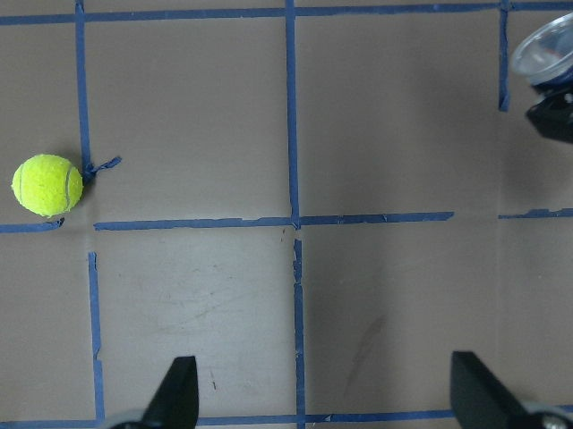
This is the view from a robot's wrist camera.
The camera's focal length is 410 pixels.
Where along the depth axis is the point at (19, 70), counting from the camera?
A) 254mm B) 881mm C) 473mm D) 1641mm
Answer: C
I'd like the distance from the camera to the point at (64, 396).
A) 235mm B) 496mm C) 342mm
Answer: B
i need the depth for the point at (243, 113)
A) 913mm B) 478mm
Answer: B
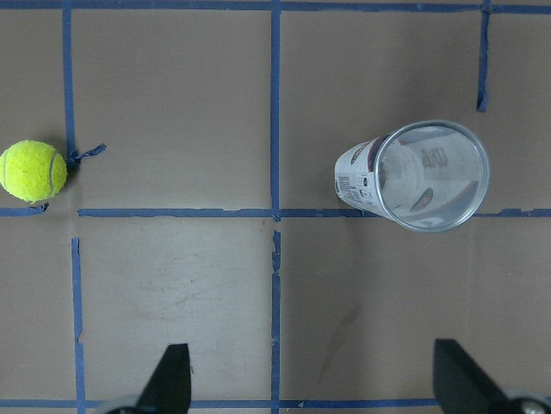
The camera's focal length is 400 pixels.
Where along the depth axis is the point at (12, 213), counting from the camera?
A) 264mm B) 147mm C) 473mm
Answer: C
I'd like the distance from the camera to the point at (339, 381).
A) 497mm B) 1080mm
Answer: A
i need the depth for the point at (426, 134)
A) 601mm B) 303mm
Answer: B
